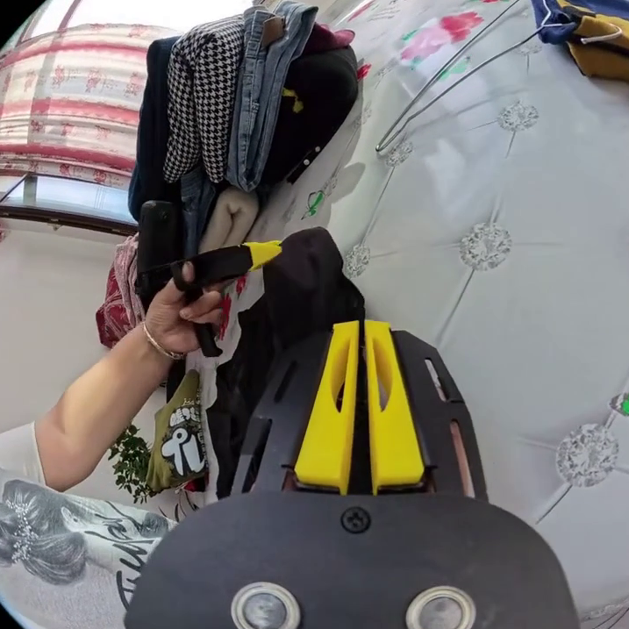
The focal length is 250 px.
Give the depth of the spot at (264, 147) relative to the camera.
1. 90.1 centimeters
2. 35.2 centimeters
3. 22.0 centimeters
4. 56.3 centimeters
2. 35.2 centimeters

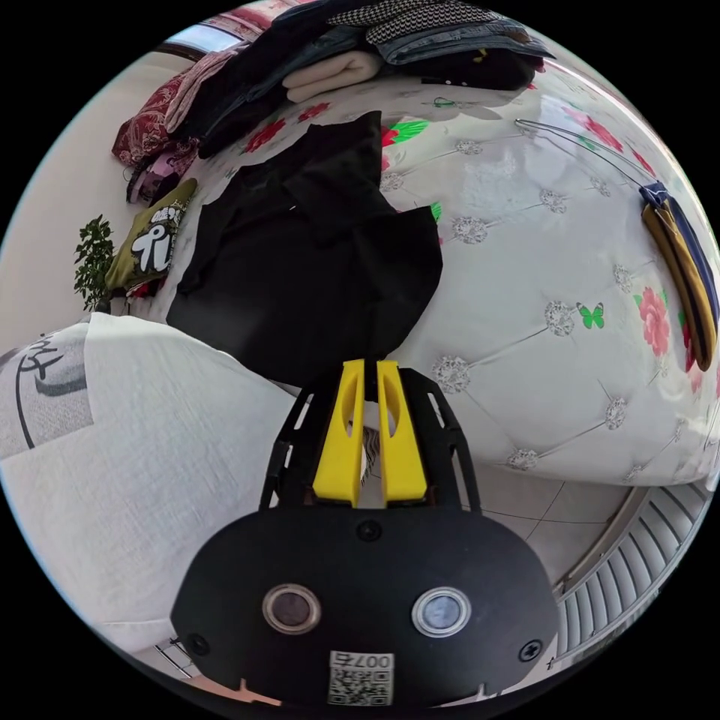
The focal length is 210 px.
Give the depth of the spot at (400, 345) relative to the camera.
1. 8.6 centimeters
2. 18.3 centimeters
2. 18.3 centimeters

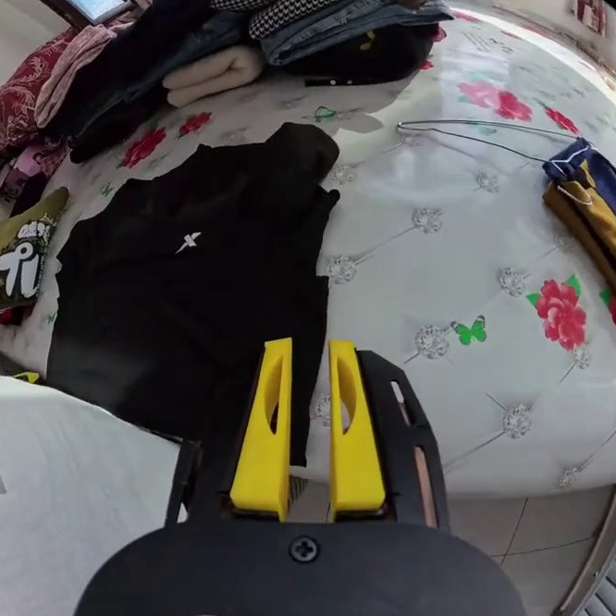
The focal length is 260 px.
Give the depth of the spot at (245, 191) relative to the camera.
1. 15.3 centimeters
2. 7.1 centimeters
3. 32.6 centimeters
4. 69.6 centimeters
3. 32.6 centimeters

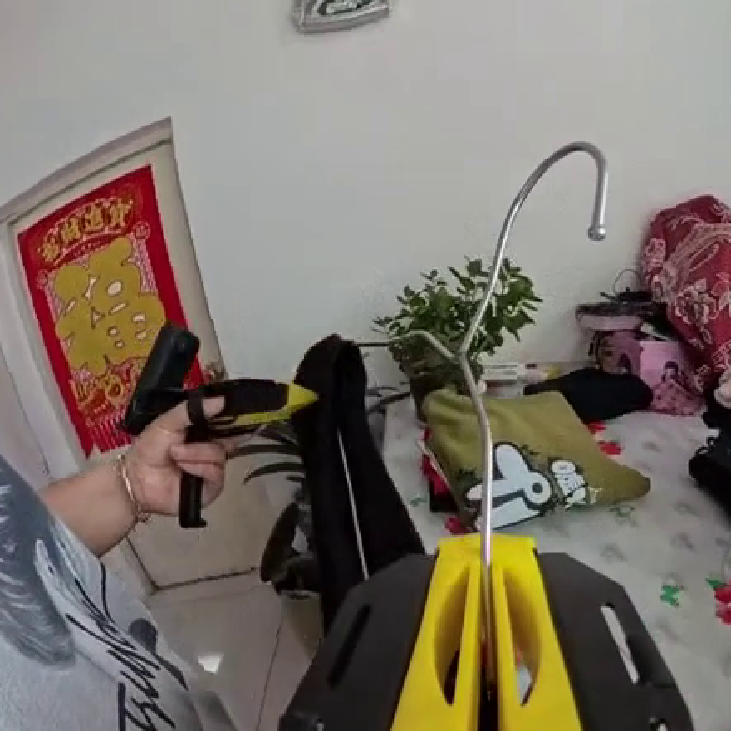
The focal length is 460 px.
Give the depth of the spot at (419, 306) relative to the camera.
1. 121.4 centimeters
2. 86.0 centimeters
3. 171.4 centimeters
1. 121.4 centimeters

